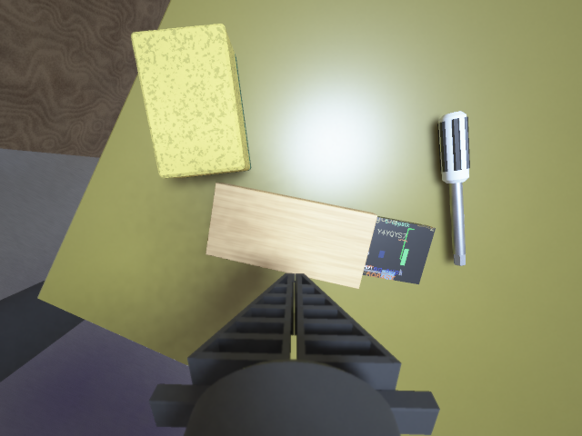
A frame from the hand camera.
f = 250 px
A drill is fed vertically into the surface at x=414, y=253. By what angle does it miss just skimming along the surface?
90°
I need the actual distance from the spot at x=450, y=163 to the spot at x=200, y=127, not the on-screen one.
186 mm
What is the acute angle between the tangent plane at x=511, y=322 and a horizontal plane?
0°
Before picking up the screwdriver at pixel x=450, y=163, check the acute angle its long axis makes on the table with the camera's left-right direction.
80°
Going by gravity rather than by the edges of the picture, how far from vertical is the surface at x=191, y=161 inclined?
90°
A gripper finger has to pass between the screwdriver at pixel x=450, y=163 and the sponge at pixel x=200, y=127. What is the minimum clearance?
150 mm
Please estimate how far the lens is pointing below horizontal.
80°
